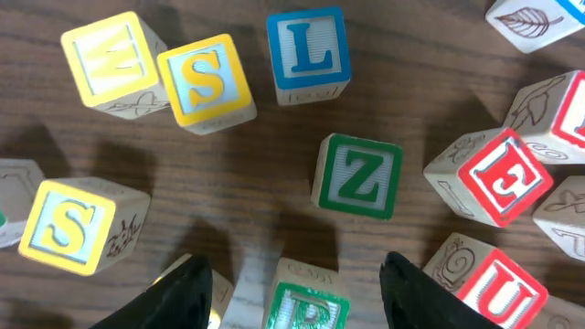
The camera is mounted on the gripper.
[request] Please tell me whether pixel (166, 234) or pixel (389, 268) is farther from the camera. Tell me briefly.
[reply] Looking at pixel (166, 234) and pixel (389, 268), the one further back is pixel (166, 234).
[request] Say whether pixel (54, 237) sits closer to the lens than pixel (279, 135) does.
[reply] Yep.
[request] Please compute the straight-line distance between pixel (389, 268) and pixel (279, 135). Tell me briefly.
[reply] Pixel (389, 268) and pixel (279, 135) sit about 3.2 inches from each other.
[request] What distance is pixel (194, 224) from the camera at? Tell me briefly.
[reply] Seen from the camera, pixel (194, 224) lies at a depth of 5.6 inches.
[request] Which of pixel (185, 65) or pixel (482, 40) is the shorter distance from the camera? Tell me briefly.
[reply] Weighing pixel (185, 65) against pixel (482, 40) for camera distance, the nearer is pixel (185, 65).
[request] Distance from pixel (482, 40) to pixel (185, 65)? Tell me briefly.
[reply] Between pixel (185, 65) and pixel (482, 40), the distance is 5.6 inches.
